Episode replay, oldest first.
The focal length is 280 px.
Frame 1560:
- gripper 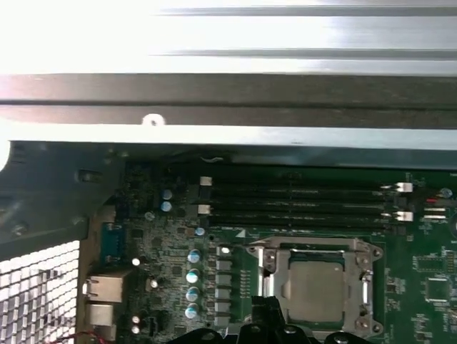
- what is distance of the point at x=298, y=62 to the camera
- About 24.6 cm
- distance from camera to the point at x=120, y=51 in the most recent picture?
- About 25.4 cm
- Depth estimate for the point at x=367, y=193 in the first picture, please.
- About 21.4 cm
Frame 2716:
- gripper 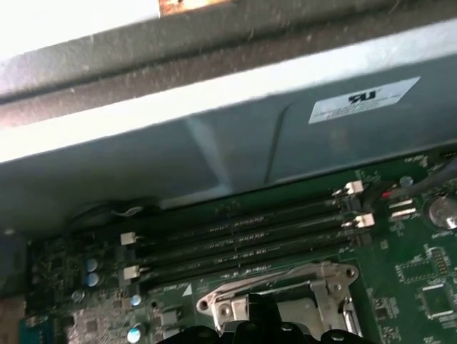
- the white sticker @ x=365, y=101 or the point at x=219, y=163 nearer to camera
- The white sticker @ x=365, y=101
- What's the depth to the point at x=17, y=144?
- About 4.7 cm
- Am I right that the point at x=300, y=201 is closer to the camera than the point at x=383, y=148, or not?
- No
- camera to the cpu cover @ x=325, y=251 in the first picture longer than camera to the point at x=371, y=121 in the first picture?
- Yes
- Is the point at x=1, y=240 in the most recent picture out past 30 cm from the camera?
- No
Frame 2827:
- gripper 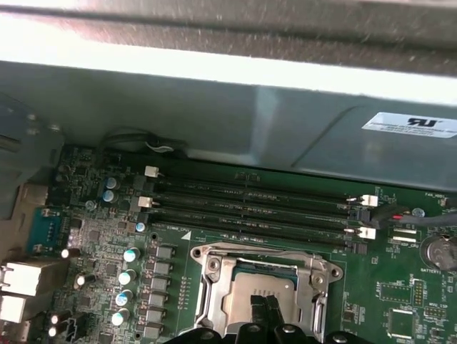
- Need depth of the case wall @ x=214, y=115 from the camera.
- About 11.9 cm
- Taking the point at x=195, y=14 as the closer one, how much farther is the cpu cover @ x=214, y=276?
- About 13.5 cm
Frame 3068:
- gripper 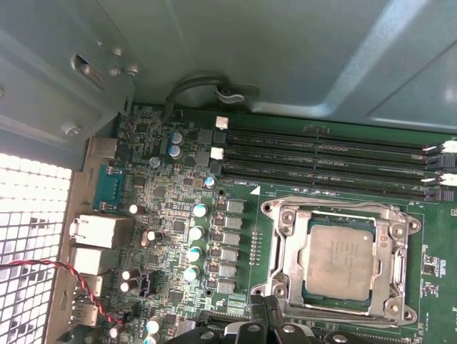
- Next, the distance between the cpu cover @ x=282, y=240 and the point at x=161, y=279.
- About 8.4 cm
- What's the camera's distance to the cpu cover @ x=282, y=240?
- About 18.1 cm
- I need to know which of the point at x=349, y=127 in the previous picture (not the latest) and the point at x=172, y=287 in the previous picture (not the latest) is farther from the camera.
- The point at x=172, y=287 in the previous picture (not the latest)
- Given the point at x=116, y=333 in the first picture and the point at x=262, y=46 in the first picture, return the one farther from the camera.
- The point at x=262, y=46 in the first picture
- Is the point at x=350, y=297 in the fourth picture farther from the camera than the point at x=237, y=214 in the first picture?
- No
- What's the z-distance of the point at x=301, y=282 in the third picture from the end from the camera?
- About 17.3 cm
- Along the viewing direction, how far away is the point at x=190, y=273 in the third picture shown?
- About 19.3 cm
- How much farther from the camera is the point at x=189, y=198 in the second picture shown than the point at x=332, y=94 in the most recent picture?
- 2.7 cm
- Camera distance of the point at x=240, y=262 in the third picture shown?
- About 18.8 cm
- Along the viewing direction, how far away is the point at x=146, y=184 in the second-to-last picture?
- About 18.3 cm
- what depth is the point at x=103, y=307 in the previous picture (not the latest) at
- About 19.3 cm
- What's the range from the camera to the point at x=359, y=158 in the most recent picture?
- About 18.7 cm
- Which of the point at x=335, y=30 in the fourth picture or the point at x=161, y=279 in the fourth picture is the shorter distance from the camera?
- The point at x=335, y=30 in the fourth picture
